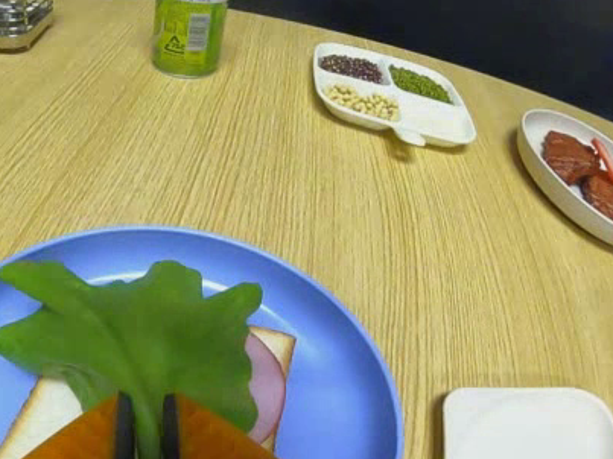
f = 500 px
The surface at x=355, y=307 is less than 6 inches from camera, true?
No
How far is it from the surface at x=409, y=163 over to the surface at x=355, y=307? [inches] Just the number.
7.2
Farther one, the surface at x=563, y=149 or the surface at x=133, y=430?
surface at x=563, y=149
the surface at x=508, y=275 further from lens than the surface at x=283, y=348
Yes
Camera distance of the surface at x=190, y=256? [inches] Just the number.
9.3
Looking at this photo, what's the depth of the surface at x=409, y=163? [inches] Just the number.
16.1
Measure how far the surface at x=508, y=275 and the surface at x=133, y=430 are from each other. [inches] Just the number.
11.3
